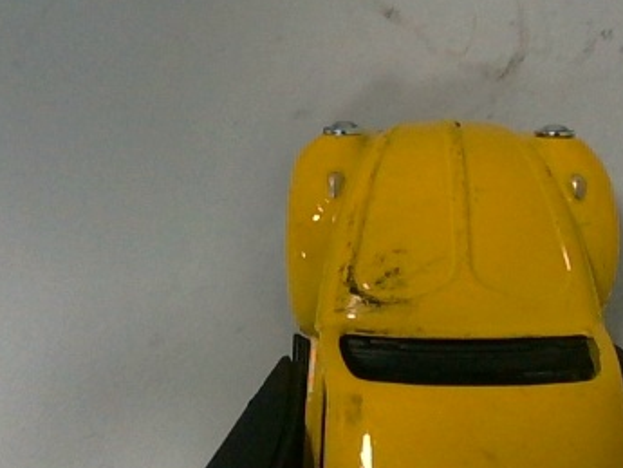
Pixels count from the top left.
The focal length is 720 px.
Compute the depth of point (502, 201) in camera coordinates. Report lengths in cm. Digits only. 9.1
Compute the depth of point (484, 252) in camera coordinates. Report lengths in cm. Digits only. 8.9
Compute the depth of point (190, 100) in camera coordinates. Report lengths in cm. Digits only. 12.6
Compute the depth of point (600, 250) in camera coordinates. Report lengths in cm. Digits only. 9.5
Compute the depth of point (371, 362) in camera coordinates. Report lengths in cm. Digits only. 8.3
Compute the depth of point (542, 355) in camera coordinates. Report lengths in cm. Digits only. 8.3
